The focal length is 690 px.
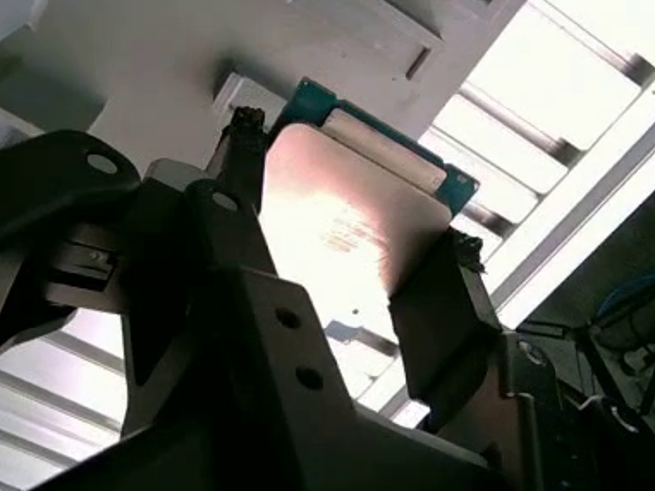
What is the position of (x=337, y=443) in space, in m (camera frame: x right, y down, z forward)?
(0.001, 0.021, 0.071)

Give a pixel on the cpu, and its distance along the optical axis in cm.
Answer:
[348,227], 14.7 cm

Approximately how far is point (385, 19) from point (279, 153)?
0.114 m

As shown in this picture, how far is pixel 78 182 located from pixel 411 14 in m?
0.171

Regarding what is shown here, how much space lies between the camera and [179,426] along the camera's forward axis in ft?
0.246

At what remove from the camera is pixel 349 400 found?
3.09 inches

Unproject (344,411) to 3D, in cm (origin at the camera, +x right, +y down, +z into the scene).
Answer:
(0.2, 1.9, 7.6)

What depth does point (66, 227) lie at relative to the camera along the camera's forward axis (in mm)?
97

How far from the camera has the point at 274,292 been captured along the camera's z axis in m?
0.089

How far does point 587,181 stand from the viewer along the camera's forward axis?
0.935 ft

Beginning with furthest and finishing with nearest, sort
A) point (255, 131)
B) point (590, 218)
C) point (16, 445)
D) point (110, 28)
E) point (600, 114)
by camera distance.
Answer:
point (16, 445), point (590, 218), point (600, 114), point (110, 28), point (255, 131)

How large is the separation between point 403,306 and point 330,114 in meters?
0.046

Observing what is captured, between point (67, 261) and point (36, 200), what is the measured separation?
12 millimetres

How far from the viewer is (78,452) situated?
1.183ft

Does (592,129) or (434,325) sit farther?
(592,129)

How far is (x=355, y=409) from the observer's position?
0.084m

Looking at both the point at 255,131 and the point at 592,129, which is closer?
the point at 255,131

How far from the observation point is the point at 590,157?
280 millimetres
